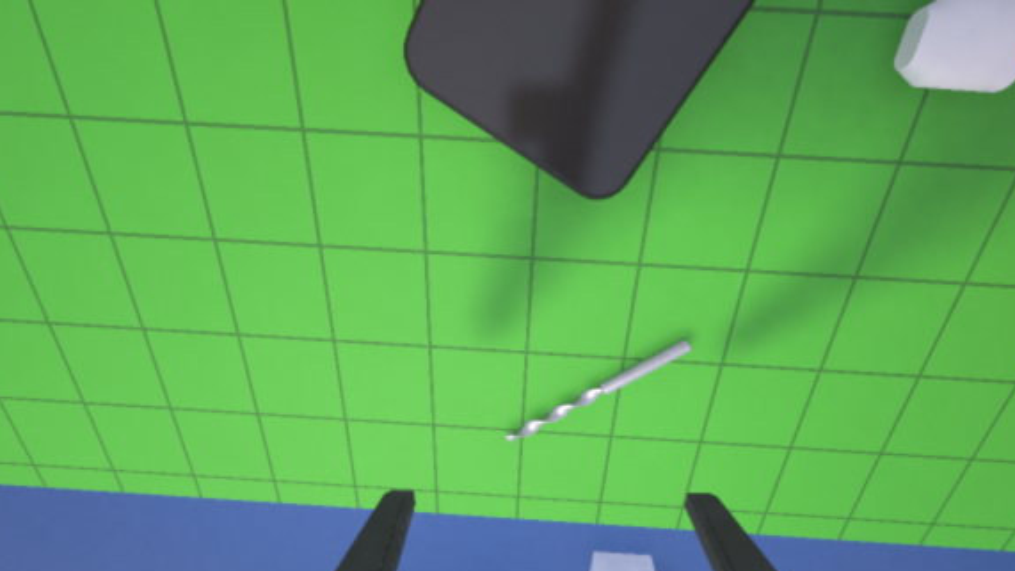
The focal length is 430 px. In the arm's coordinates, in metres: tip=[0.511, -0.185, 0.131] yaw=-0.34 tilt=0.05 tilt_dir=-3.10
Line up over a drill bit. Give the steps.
Drill bit: at (607, 386)
Going straight down, the gripper lands at: (548, 399)
Error right in the image ≈ 0.020 m
Error up in the image ≈ 0.009 m
Image right, in the arm's axes = (cos(yaw), sin(yaw)) = (cos(-0.34), sin(-0.34)) = (0.943, -0.333)
Image up, in the arm's axes = (-sin(yaw), cos(yaw)) = (0.333, 0.943)
Move = error right × image right + error up × image up = 0.020 × (0.943, -0.333) + 0.009 × (0.333, 0.943) = (0.022, 0.002) m
Goal = tip + move = (0.511, -0.185) + (0.022, 0.002) = (0.533, -0.183) m
Distance to move = √(0.022² + 0.002²) = 0.022 m
Lined up already (within 0.02 m)? 0.022 ≥ 0.02, so no
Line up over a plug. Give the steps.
Plug: at (982, 43)
Going straight down, the gripper lands at: (548, 399)
Error right in the image ≈ 0.100 m
Error up in the image ≈ 0.114 m
Image right, in the arm's axes = (cos(yaw), sin(yaw)) = (cos(-0.34), sin(-0.34)) = (0.943, -0.333)
Image up, in the arm's axes = (-sin(yaw), cos(yaw)) = (0.333, 0.943)
Move = error right × image right + error up × image up = 0.100 × (0.943, -0.333) + 0.114 × (0.333, 0.943) = (0.132, 0.074) m
Goal = tip + move = (0.511, -0.185) + (0.132, 0.074) = (0.643, -0.111) m
Distance to move = √(0.132² + 0.074²) = 0.151 m
Lined up already (within 0.02 m)? 0.151 ≥ 0.02, so no
